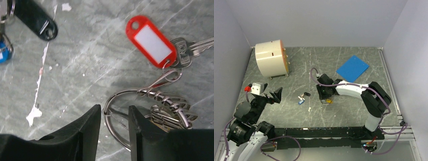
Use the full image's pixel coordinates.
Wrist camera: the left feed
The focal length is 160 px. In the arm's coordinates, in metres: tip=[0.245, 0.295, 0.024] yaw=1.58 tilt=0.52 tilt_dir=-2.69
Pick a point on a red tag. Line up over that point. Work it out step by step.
Red tag: at (150, 41)
Going straight down, the gripper lands at: (118, 101)
Error right in the image ≈ 0.029 m
Error up in the image ≈ 0.060 m
Image right, in the arm's axes = (cos(yaw), sin(yaw)) = (cos(1.58), sin(1.58)) = (-0.009, 1.000)
Image up, in the arm's axes = (-sin(yaw), cos(yaw)) = (-1.000, -0.009)
Move = error right * image right + error up * image up = 0.029 * (-0.009, 1.000) + 0.060 * (-1.000, -0.009) = (-0.060, 0.028) m
Goal = tip + move = (0.245, 0.295) + (-0.060, 0.028) = (0.185, 0.323) m
Distance to move = sqrt((-0.060)^2 + 0.028^2) = 0.066 m
Lined up already (within 0.02 m)? 0.066 >= 0.02, so no
